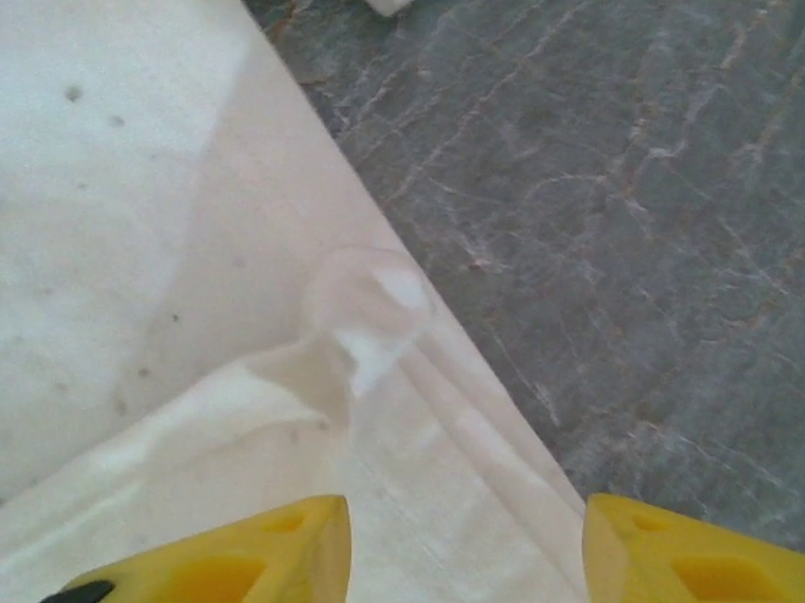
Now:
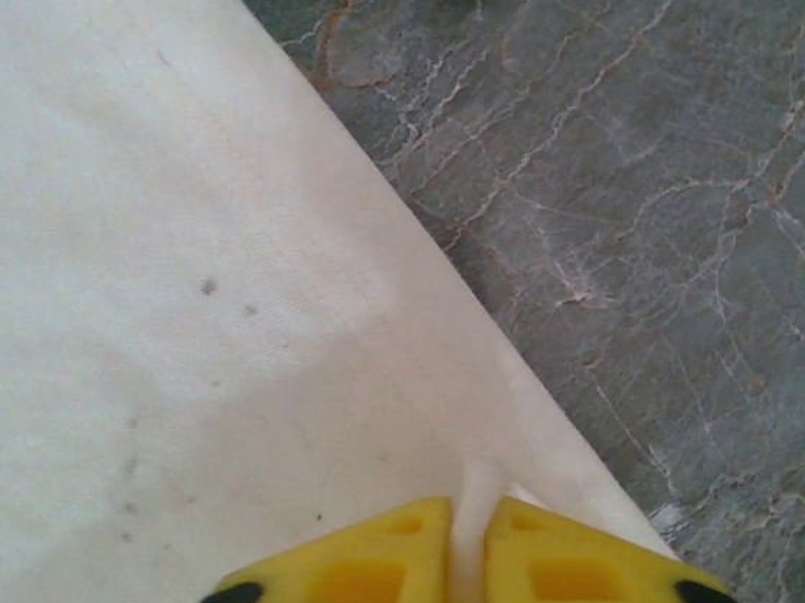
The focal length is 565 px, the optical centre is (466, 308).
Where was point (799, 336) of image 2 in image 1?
[647, 296]
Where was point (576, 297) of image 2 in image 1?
[478, 262]
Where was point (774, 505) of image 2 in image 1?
[631, 431]
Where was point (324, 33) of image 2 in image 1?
[272, 38]
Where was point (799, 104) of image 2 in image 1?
[641, 120]
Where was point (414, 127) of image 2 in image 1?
[346, 120]
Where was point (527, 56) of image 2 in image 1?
[438, 70]
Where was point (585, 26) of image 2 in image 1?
[483, 50]
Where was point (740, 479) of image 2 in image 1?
[606, 410]
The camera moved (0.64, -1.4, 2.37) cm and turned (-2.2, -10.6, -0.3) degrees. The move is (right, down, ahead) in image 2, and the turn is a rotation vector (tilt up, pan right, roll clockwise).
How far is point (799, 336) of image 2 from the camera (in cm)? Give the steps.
Same point in image 1: (647, 296)
Lens distortion: small
Corrected for the turn = (647, 296) rotated by (2.2, 10.6, 0.3) degrees = (772, 274)
Parallax in y = 274 − 336 = -62 px
Pixels from centre = 274 − 308 = -34 px
Depth = (focal length × move down − pixels from centre × move ahead) ÷ parallax = (565 × (-1.4) − (-34) × 2.37) ÷ (-62) = (-791 − (-80.58)) ÷ (-62) = -710.42 ÷ (-62) = 11.5 cm
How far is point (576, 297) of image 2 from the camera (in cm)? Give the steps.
Same point in image 1: (478, 262)
Lens distortion: small
Corrected for the turn = (478, 262) rotated by (2.2, 10.6, 0.3) degrees = (585, 239)
Parallax in y = 239 − 297 = -58 px
Pixels from centre = 239 − 308 = -69 px
Depth = (focal length × move down − pixels from centre × move ahead) ÷ parallax = (565 × (-1.4) − (-69) × 2.37) ÷ (-58) = (-791 − (-163.53)) ÷ (-58) = -627.47 ÷ (-58) = 10.8 cm
